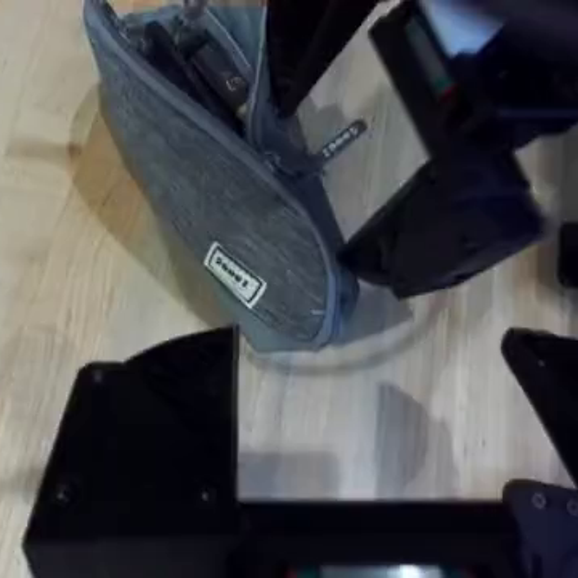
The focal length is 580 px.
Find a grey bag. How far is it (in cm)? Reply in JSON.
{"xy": [233, 187], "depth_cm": 28.9}
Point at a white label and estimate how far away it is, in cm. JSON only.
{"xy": [243, 283], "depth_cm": 31.4}
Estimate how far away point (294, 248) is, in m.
0.29
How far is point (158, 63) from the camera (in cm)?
34.9
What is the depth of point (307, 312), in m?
0.30
